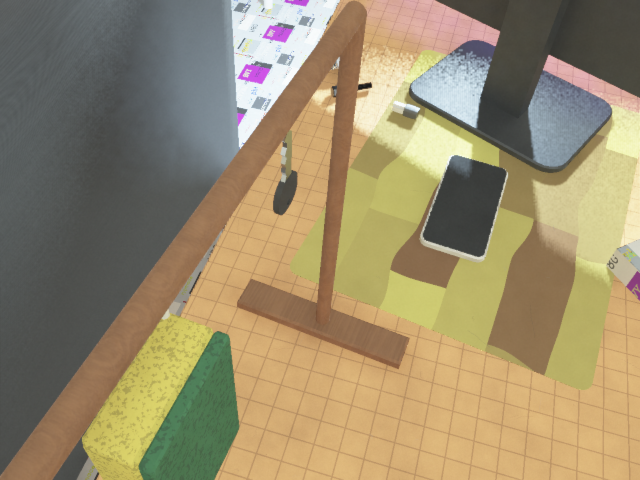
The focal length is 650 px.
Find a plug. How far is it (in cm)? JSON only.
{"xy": [406, 110], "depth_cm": 79.3}
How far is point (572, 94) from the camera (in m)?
0.833
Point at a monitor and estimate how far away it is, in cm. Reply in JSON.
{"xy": [517, 69], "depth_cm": 75.7}
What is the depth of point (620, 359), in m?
0.599
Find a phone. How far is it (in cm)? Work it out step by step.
Position in the image: (465, 208)
Endpoints: (434, 198), (496, 217)
Span in pixels = sqrt((496 - 434)^2 + (217 - 198)^2) = 65 px
True span ≈ 6.9 cm
Depth = focal length * true span / span in pixels = 650 * 6.9 / 65 = 69.0 cm
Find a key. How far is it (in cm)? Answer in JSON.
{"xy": [287, 178], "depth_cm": 32.9}
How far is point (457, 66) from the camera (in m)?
0.858
